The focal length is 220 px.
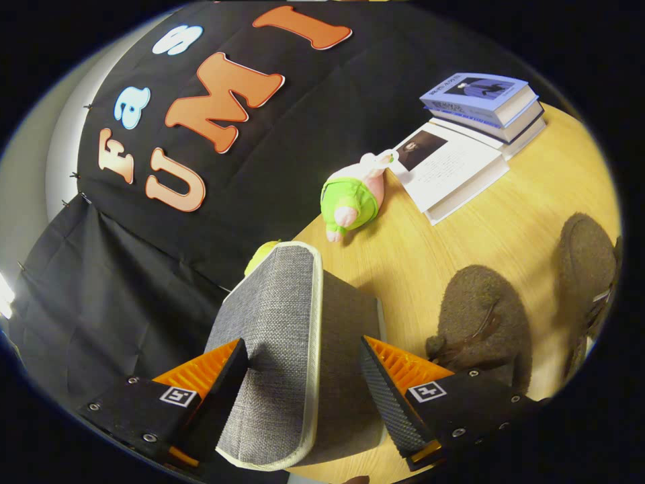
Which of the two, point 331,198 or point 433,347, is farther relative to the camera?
point 331,198

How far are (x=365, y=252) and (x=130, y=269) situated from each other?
1.111 m

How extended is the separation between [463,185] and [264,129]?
0.592m

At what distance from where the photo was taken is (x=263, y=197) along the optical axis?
30.41 inches

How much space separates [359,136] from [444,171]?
1.312 ft

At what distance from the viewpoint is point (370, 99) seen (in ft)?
1.665

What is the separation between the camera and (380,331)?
25.0 cm

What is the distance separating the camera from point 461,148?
274 millimetres

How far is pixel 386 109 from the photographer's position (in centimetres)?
52.4

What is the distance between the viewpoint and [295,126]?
584 millimetres

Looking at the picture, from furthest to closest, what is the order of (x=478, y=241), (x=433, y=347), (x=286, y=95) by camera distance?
(x=286, y=95), (x=478, y=241), (x=433, y=347)

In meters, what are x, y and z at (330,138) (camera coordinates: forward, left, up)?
(0.609, -0.030, 0.363)

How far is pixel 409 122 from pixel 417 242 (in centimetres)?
49.7

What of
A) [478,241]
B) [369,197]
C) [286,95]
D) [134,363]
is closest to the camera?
[478,241]

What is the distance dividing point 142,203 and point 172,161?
0.334 m

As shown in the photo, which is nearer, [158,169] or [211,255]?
[158,169]

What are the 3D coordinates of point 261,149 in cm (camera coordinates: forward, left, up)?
(63.9, 18.9, 34.7)

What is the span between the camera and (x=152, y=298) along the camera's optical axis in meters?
0.804

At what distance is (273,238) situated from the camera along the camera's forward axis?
0.912 m

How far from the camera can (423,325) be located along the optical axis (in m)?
0.218

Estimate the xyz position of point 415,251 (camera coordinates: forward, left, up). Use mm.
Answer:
(303, -137, -14)

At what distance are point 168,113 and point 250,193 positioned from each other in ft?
1.626
